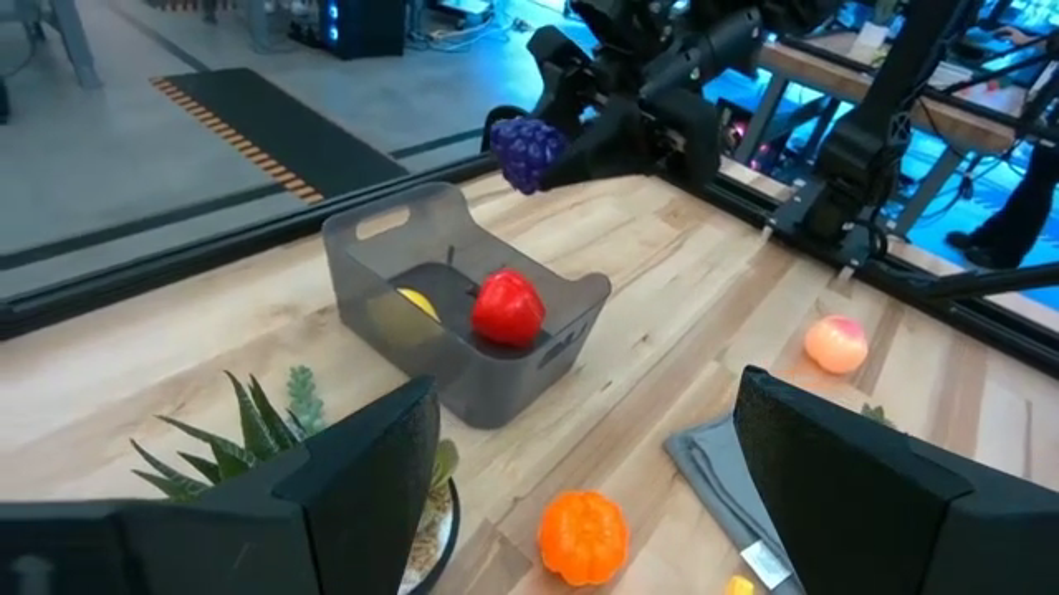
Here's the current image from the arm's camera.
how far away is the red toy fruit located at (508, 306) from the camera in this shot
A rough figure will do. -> The z-distance from the camera to the red toy fruit located at (508, 306) is 42 centimetres.
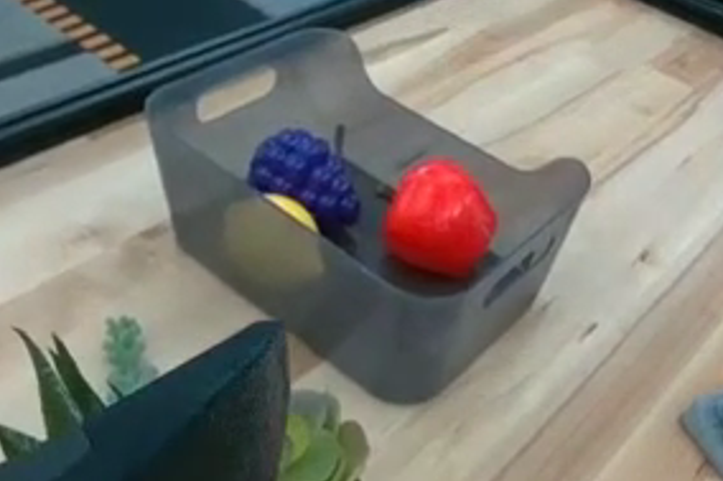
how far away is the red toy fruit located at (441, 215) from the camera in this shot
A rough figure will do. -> The z-distance from the camera to the red toy fruit located at (441, 215) is 42 centimetres.
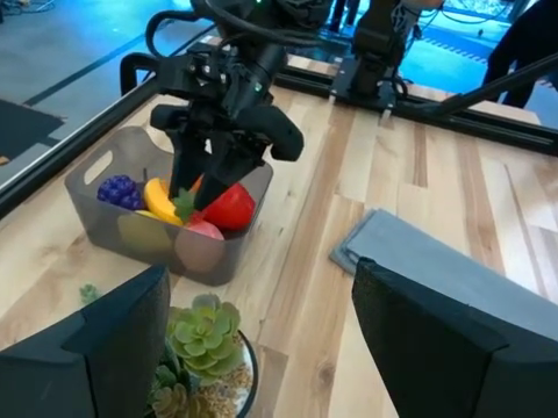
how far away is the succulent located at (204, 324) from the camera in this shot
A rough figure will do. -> The z-distance from the camera to the succulent located at (204, 324) is 29 centimetres.
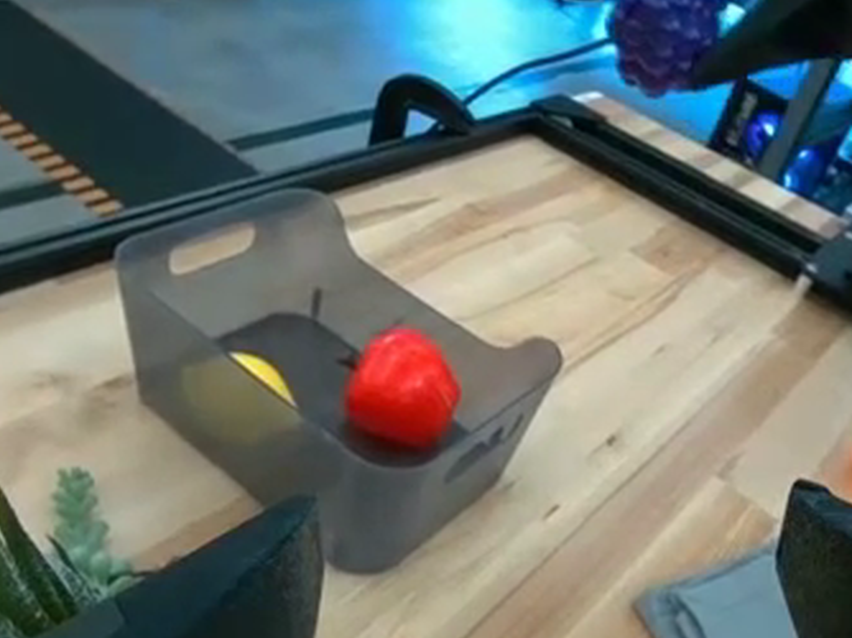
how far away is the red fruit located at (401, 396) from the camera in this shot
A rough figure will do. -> The z-distance from the camera to the red fruit located at (401, 396) is 42 centimetres.
